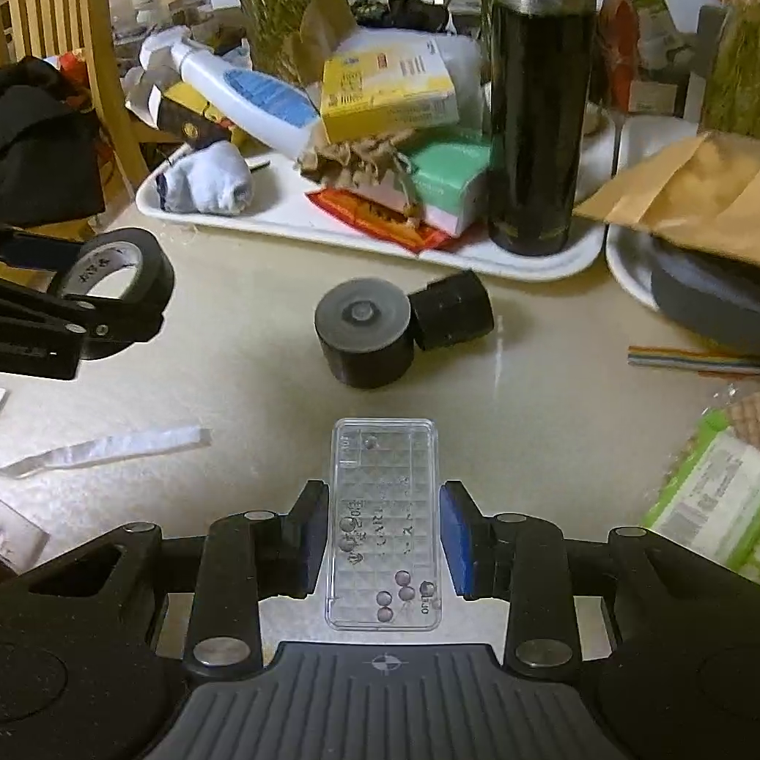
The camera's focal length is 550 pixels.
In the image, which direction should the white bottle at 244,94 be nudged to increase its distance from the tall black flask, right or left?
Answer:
left
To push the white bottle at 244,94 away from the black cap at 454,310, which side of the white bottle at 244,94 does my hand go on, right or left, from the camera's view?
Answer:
right
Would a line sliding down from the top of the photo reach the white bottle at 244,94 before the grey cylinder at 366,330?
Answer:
yes
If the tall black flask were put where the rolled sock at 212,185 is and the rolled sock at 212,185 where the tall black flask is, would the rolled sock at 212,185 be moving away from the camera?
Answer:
no
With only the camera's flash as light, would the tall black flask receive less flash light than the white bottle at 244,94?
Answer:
no
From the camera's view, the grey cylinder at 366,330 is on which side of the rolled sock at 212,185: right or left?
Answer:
right
